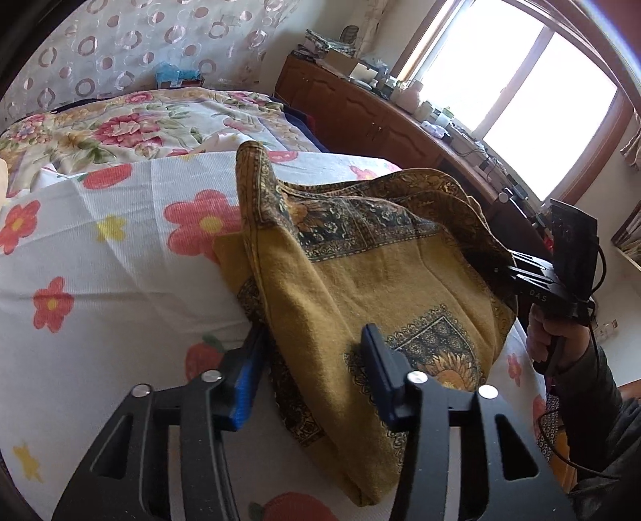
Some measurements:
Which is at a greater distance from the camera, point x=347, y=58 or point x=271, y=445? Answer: Point x=347, y=58.
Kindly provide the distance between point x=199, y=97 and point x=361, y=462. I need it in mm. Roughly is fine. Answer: 1235 millimeters.
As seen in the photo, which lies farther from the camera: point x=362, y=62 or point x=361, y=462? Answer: Point x=362, y=62.
